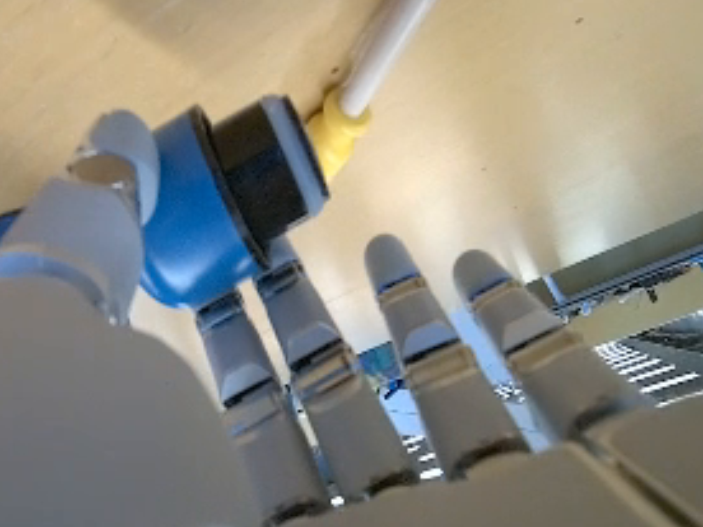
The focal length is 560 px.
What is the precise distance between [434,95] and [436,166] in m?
0.107

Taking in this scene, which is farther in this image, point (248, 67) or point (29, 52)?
point (248, 67)

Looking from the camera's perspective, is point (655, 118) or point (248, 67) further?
point (655, 118)

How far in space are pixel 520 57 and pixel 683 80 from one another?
0.217 meters

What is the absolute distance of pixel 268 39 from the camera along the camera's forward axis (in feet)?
0.701

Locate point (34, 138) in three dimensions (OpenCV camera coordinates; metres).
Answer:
(-0.119, -0.043, 0.199)

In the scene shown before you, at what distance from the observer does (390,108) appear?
312mm

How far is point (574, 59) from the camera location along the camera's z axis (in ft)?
1.172

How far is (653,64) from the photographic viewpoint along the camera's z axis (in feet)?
1.380

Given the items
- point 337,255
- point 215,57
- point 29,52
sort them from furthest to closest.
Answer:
point 337,255
point 215,57
point 29,52

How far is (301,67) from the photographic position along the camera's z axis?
240mm

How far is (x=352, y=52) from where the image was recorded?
0.808 ft

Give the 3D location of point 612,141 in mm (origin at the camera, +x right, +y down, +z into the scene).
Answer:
(214, -91, 554)

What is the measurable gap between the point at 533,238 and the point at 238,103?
0.690 meters

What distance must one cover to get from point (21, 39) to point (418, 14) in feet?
0.439

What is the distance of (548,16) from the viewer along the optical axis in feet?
0.979

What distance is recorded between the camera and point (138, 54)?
18.8cm
